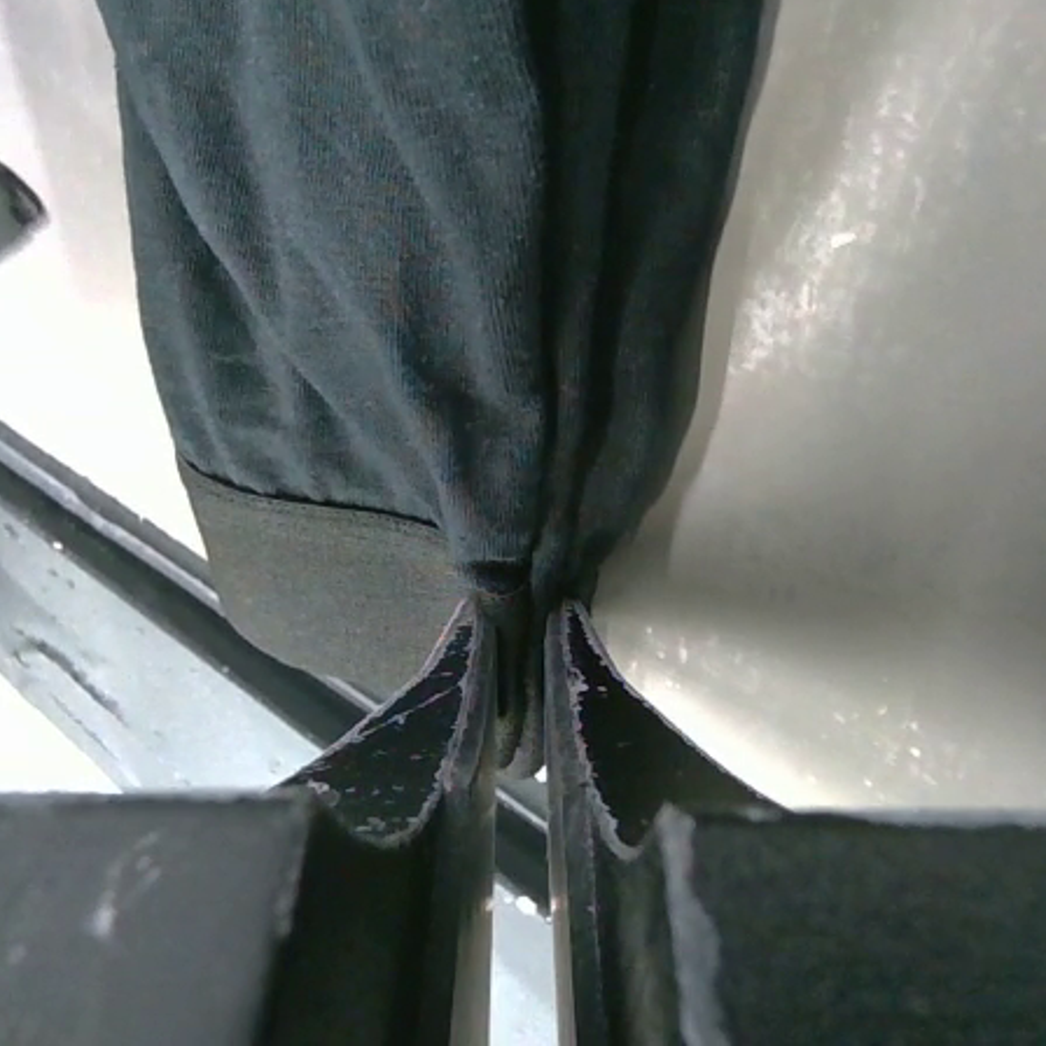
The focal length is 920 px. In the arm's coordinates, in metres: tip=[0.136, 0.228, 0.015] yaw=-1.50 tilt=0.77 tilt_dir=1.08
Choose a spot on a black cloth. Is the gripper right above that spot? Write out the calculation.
Black cloth: at (428, 152)
Going straight down, the gripper lands at: (558, 596)
Gap right in the picture ≈ -0.005 m
Gap up in the picture ≈ 0.073 m
Picture right, in the arm's axes = (cos(yaw), sin(yaw)) = (cos(-1.50), sin(-1.50)) = (0.071, -0.997)
Picture up, in the arm's axes = (-sin(yaw), cos(yaw)) = (0.997, 0.071)
Move = gap right × picture right + gap up × picture up = -0.005 × (0.071, -0.997) + 0.073 × (0.997, 0.071) = (0.072, 0.010) m
Target = tip + move = (0.136, 0.228) + (0.072, 0.010) = (0.208, 0.238) m
Length of the move = √(0.072² + 0.010²) = 0.073 m
Lined up (within 0.02 m)? 0.073 ≥ 0.02, so no
